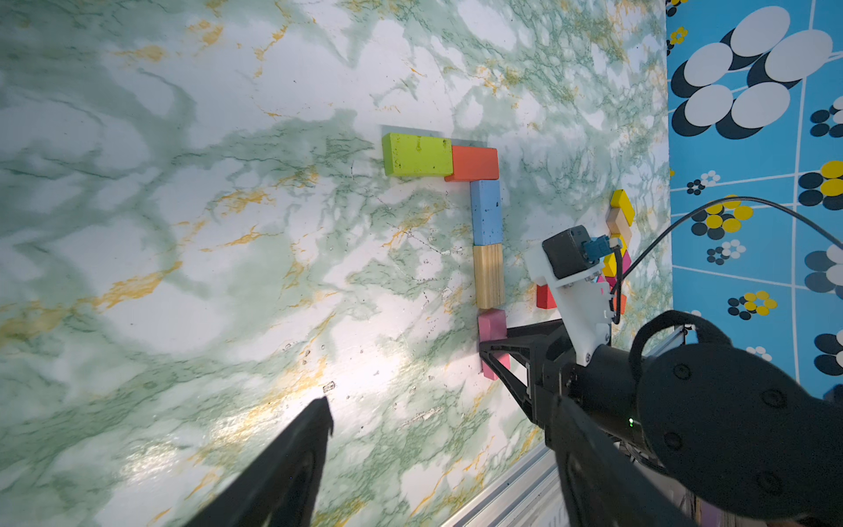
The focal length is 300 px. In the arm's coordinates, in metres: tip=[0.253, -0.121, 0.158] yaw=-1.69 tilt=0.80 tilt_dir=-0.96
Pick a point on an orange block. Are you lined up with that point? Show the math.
Orange block: pixel (475, 161)
Spot straight below the gripper: (312, 329)
Offset right in the image ≈ 0.141 m
Offset up in the image ≈ 0.132 m
Image right, in the arm's axes = (cos(yaw), sin(yaw)) = (cos(-1.69), sin(-1.69)) = (-0.119, -0.993)
Image up, in the arm's axes = (-sin(yaw), cos(yaw)) = (0.993, -0.119)
Move = offset right × image right + offset up × image up = 0.141 × (-0.119, -0.993) + 0.132 × (0.993, -0.119) = (0.114, -0.156) m
New position = tip + move = (0.253, -0.121) + (0.114, -0.156) = (0.367, -0.277) m
Length of the move = √(0.114² + (-0.156)²) = 0.193 m
Lined up (within 0.02 m)? 0.193 ≥ 0.02, so no
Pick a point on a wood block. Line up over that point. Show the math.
Wood block: pixel (417, 156)
Spot straight below the gripper: (312, 329)
Offset right in the image ≈ 0.076 m
Offset up in the image ≈ 0.124 m
Image right, in the arm's axes = (cos(yaw), sin(yaw)) = (cos(-1.69), sin(-1.69)) = (-0.119, -0.993)
Image up, in the arm's axes = (-sin(yaw), cos(yaw)) = (0.993, -0.119)
Move = offset right × image right + offset up × image up = 0.076 × (-0.119, -0.993) + 0.124 × (0.993, -0.119) = (0.114, -0.090) m
New position = tip + move = (0.253, -0.121) + (0.114, -0.090) = (0.367, -0.211) m
Length of the move = √(0.114² + (-0.090)²) = 0.145 m
Lined up to begin with (within 0.02 m)? 0.145 ≥ 0.02, so no
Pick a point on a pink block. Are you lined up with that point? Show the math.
Pink block: pixel (493, 319)
Spot straight below the gripper: (312, 329)
Offset right in the image ≈ 0.168 m
Offset up in the image ≈ -0.011 m, ignoring height (the point only appears above the landing spot because of the viewpoint)
Image right, in the arm's axes = (cos(yaw), sin(yaw)) = (cos(-1.69), sin(-1.69)) = (-0.119, -0.993)
Image up, in the arm's axes = (-sin(yaw), cos(yaw)) = (0.993, -0.119)
Move = offset right × image right + offset up × image up = 0.168 × (-0.119, -0.993) + (-0.011) × (0.993, -0.119) = (-0.031, -0.166) m
New position = tip + move = (0.253, -0.121) + (-0.031, -0.166) = (0.222, -0.287) m
Length of the move = √((-0.031)² + (-0.166)²) = 0.169 m
Lined up (within 0.02 m)? 0.169 ≥ 0.02, so no
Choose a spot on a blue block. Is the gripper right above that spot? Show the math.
Blue block: pixel (487, 211)
Spot straight below the gripper: (312, 329)
Offset right in the image ≈ 0.159 m
Offset up in the image ≈ 0.088 m
Image right, in the arm's axes = (cos(yaw), sin(yaw)) = (cos(-1.69), sin(-1.69)) = (-0.119, -0.993)
Image up, in the arm's axes = (-sin(yaw), cos(yaw)) = (0.993, -0.119)
Move = offset right × image right + offset up × image up = 0.159 × (-0.119, -0.993) + 0.088 × (0.993, -0.119) = (0.068, -0.168) m
New position = tip + move = (0.253, -0.121) + (0.068, -0.168) = (0.321, -0.289) m
Length of the move = √(0.068² + (-0.168)²) = 0.181 m
Lined up (within 0.02 m)? 0.181 ≥ 0.02, so no
